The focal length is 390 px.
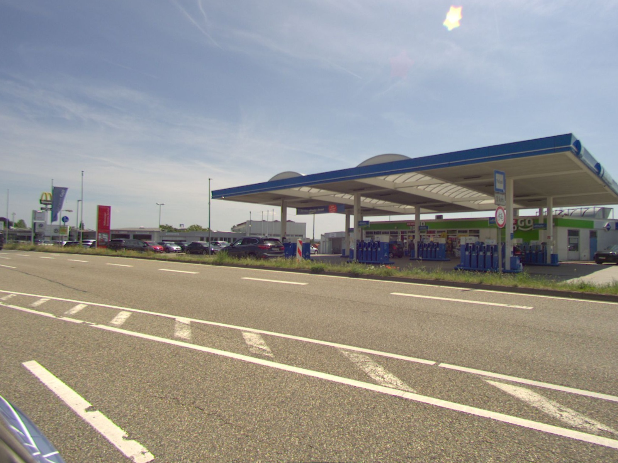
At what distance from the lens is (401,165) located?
19.8 m

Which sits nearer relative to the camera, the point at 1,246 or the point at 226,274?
the point at 226,274

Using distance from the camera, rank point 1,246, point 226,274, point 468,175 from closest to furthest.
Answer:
point 226,274
point 468,175
point 1,246

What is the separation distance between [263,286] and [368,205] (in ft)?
90.6

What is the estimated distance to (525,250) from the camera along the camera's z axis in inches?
1074

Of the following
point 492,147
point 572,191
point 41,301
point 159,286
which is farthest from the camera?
point 572,191

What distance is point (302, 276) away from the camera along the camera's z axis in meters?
13.5

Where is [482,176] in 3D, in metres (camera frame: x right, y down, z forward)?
(9.53, -2.95, 20.75)

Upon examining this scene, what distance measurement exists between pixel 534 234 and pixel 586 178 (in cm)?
1374

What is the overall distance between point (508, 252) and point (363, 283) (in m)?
12.8

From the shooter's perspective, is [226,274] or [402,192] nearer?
[226,274]

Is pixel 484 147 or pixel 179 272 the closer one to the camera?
pixel 179 272

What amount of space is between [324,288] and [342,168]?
525 inches

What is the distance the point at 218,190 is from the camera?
3203 centimetres

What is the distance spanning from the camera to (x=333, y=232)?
195ft

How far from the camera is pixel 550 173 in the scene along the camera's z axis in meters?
19.0

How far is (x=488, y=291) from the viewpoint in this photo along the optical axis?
9140 millimetres

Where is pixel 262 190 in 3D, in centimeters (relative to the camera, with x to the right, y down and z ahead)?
(-329, -289, 2791)

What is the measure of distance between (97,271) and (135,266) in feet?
6.88

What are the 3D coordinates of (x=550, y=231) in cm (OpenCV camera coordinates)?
(1699, 3, 2647)

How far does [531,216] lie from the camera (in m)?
33.4

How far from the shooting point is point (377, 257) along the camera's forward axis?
1025 inches

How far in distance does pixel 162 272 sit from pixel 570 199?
29335 mm
